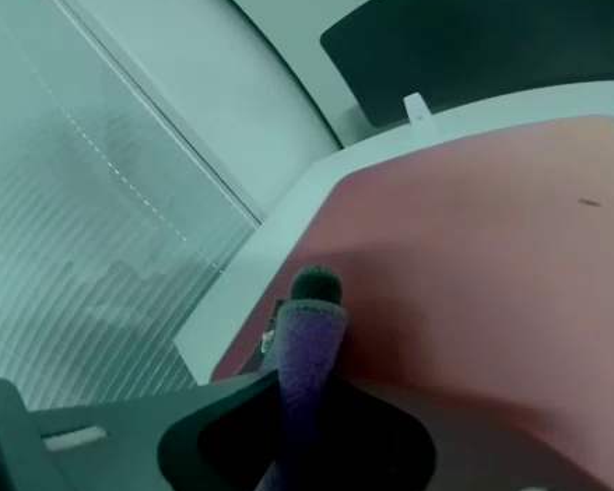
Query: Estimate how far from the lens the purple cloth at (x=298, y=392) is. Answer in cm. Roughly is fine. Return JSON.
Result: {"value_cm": 8}
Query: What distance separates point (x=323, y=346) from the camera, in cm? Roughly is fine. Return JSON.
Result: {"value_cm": 8}
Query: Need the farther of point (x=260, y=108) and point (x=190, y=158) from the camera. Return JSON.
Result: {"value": "point (x=260, y=108)"}
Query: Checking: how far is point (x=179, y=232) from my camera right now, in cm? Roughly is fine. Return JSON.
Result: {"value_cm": 44}
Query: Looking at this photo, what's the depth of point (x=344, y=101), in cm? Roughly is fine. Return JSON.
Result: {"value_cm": 63}
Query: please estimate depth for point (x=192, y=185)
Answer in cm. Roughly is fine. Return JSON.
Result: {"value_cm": 46}
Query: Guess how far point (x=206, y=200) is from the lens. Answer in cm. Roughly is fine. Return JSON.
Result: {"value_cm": 49}
